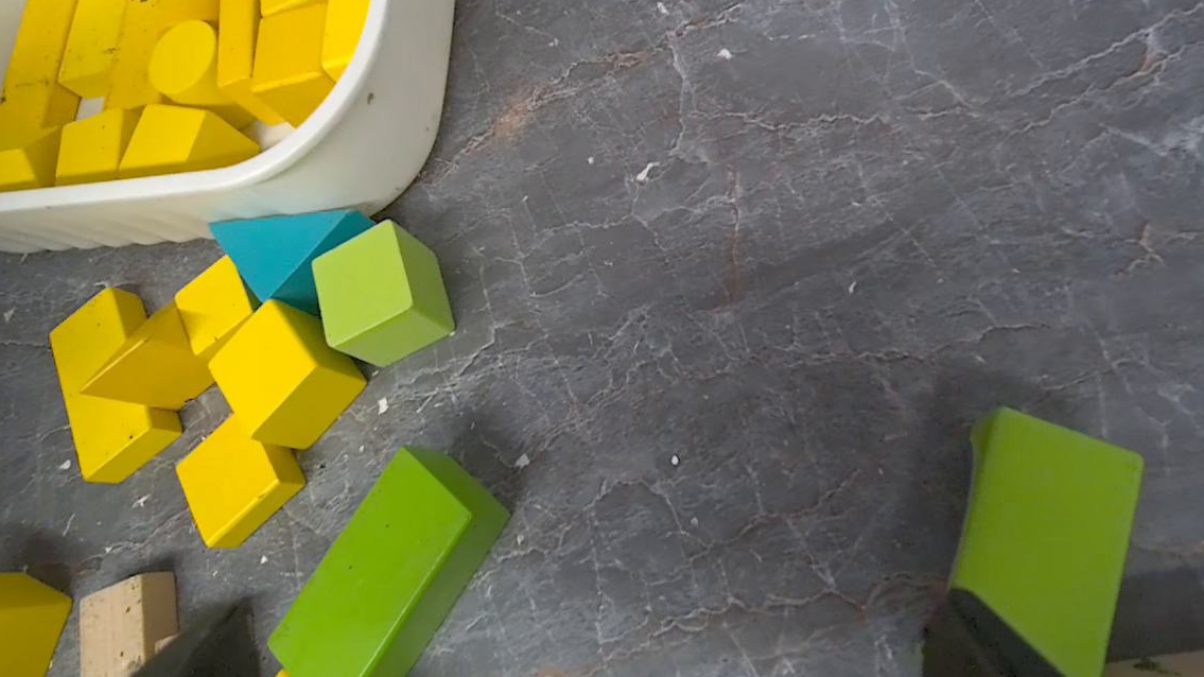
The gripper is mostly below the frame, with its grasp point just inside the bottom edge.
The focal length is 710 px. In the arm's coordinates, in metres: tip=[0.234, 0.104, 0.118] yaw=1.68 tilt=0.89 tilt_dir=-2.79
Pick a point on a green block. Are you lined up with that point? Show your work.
Green block: at (1045, 541)
Going straight down, the gripper lands at: (698, 614)
Offset right in the picture ~ 0.078 m
Offset up in the picture ~ 0.017 m
Picture right, in the arm's axes = (cos(yaw), sin(yaw)) = (cos(1.68), sin(1.68)) = (-0.109, 0.994)
Picture up, in the arm's axes = (-sin(yaw), cos(yaw)) = (-0.994, -0.109)
Move = offset right * picture right + offset up * picture up = 0.078 * (-0.109, 0.994) + 0.017 * (-0.994, -0.109) = (-0.025, 0.076) m
Target = tip + move = (0.234, 0.104) + (-0.025, 0.076) = (0.209, 0.180) m
Length of the move = sqrt((-0.025)**2 + 0.076**2) = 0.080 m
Lined up (within 0.02 m)? 0.080 >= 0.02, so no
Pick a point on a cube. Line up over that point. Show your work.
Cube: at (387, 315)
Going straight down, the gripper lands at: (698, 614)
Offset right in the picture ~ -0.084 m
Offset up in the picture ~ 0.076 m
Picture right, in the arm's axes = (cos(yaw), sin(yaw)) = (cos(1.68), sin(1.68)) = (-0.109, 0.994)
Picture up, in the arm's axes = (-sin(yaw), cos(yaw)) = (-0.994, -0.109)
Move = offset right * picture right + offset up * picture up = -0.084 * (-0.109, 0.994) + 0.076 * (-0.994, -0.109) = (-0.066, -0.092) m
Target = tip + move = (0.234, 0.104) + (-0.066, -0.092) = (0.168, 0.012) m
Length of the move = sqrt((-0.066)**2 + (-0.092)**2) = 0.113 m
Already lined up (within 0.02 m)? 0.113 >= 0.02, so no
